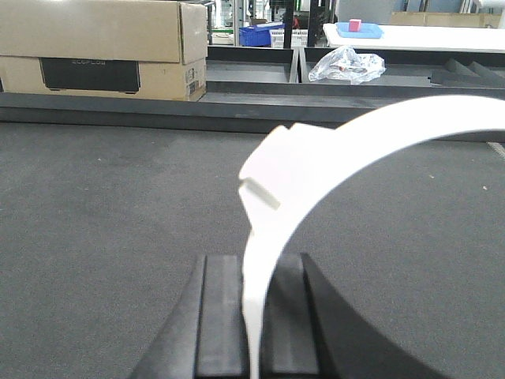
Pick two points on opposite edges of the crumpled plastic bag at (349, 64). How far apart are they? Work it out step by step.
Actual size ≈ 27.8 cm
Edge pixels: (317, 63), (385, 67)
Size in the image = √((385 − 317)² + (67 − 63)²) = 68 px
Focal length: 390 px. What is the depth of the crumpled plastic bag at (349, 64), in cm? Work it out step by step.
Distance from the camera = focal length × actual size ÷ size in the image = 390 × 27.8 ÷ 68 = 159.4 cm
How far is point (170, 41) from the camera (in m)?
0.906
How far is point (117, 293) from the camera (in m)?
0.532
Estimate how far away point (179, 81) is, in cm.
95.2
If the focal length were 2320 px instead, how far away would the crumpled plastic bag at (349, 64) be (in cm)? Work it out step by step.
Distance from the camera = focal length × actual size ÷ size in the image = 2320 × 27.8 ÷ 68 = 948.5 cm
